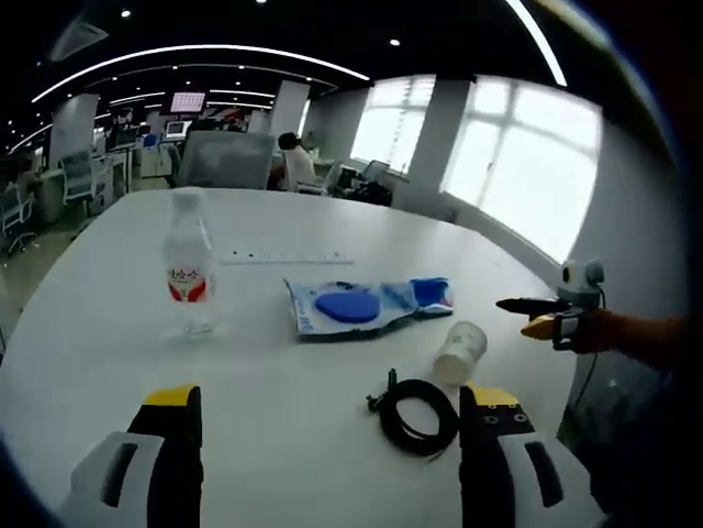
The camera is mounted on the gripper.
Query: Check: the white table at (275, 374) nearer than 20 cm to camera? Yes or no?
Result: no
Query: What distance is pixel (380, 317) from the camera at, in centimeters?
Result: 36.7 cm
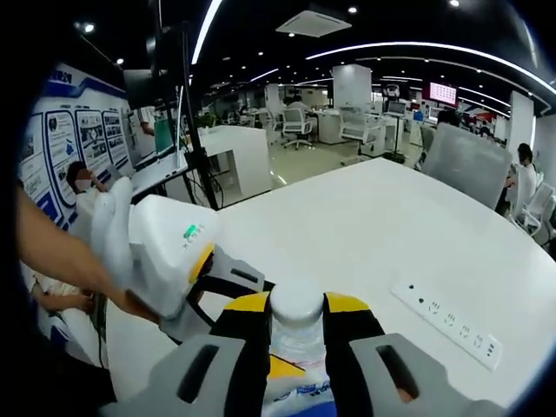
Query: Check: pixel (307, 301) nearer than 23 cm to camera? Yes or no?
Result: yes
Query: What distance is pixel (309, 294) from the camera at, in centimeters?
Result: 10.3 cm
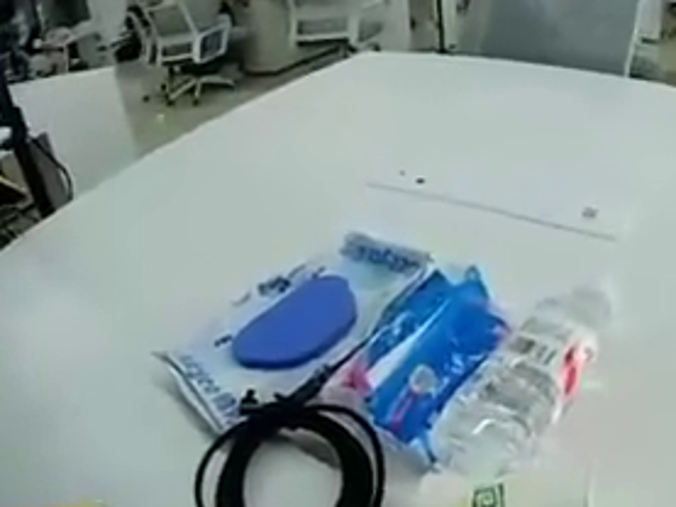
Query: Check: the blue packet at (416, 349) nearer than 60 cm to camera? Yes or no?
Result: yes
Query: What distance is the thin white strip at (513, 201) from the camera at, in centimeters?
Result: 54.0 cm
